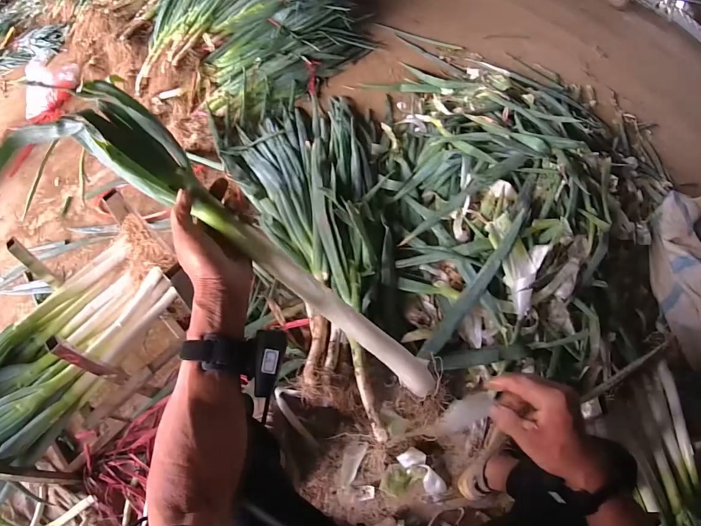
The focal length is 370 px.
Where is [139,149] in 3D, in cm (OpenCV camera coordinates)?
(-25.8, -14.1, 39.2)

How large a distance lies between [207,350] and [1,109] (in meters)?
2.596

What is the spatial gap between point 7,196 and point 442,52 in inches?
86.05

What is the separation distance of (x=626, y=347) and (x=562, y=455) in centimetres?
83.3

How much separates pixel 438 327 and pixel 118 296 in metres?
0.709

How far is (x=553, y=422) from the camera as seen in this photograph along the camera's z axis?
30.1cm

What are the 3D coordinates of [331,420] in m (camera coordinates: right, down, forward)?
(-0.037, 0.367, 0.815)

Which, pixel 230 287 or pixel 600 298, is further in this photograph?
pixel 600 298

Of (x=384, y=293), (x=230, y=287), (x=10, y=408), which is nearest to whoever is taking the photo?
(x=230, y=287)

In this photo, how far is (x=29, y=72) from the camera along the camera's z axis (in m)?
1.195

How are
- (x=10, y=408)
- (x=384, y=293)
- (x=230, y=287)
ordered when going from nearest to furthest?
(x=230, y=287)
(x=10, y=408)
(x=384, y=293)

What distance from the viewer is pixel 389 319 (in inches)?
35.85

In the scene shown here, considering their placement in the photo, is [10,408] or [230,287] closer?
[230,287]

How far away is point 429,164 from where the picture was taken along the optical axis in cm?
104.3

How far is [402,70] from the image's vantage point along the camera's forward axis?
4.759 ft

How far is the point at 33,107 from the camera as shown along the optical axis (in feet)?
4.364

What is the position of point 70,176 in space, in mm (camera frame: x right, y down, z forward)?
(-1120, -347, 1160)

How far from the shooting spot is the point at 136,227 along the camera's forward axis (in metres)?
0.703

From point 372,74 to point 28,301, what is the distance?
1601 mm

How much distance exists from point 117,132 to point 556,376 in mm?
1071

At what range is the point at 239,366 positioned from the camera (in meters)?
0.350

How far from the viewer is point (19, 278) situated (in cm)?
93.3

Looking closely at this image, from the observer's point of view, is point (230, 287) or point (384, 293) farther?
point (384, 293)
